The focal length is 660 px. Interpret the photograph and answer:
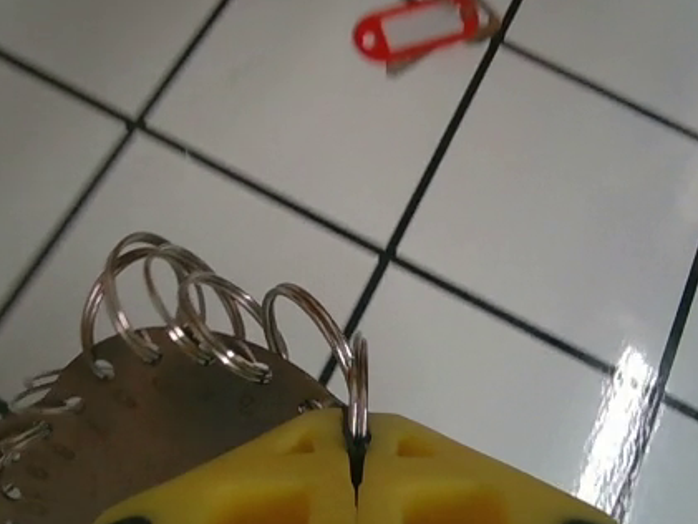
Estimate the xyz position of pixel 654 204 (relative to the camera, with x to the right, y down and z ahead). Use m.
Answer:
(0.112, -0.021, 0.239)

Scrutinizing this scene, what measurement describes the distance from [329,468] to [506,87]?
203 mm

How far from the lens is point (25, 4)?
0.237 meters

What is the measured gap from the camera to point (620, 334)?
225 mm

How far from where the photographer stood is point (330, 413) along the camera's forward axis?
91mm

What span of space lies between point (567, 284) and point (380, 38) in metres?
0.114

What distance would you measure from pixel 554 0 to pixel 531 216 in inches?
3.75

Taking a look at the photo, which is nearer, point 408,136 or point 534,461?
point 534,461

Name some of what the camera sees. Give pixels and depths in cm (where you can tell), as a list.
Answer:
- brown plate [148,415]
- red key tag [425,27]: 24.7 cm

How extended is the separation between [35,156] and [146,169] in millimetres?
38

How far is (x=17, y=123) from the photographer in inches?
8.83

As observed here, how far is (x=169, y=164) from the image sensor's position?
226 millimetres

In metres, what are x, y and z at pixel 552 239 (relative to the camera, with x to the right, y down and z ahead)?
(0.072, -0.008, 0.232)

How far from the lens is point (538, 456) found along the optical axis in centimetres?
21.2

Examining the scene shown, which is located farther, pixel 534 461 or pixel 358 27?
pixel 358 27

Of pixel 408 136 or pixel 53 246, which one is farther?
pixel 408 136

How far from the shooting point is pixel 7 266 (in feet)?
0.694

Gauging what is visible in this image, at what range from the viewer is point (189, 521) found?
0.066 meters
